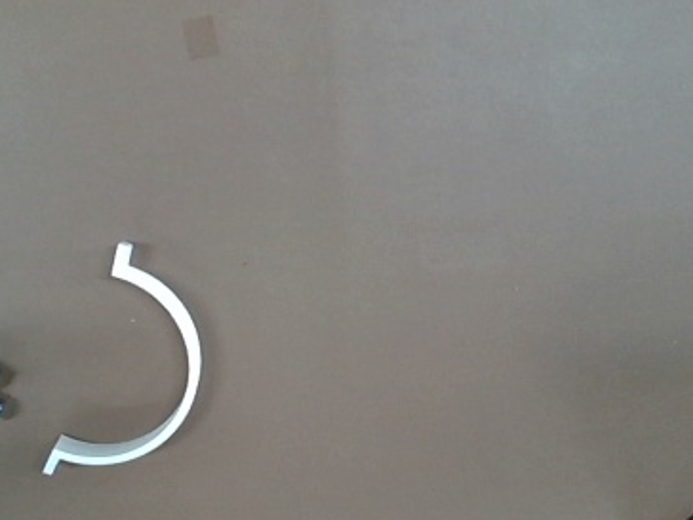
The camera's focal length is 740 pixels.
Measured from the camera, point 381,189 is 23 in away.
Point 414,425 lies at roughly 24 in from the camera.
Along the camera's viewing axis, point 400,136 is 23 in out.
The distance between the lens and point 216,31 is 22 in.
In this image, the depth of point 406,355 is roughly 24 in.
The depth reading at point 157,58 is 22 in.
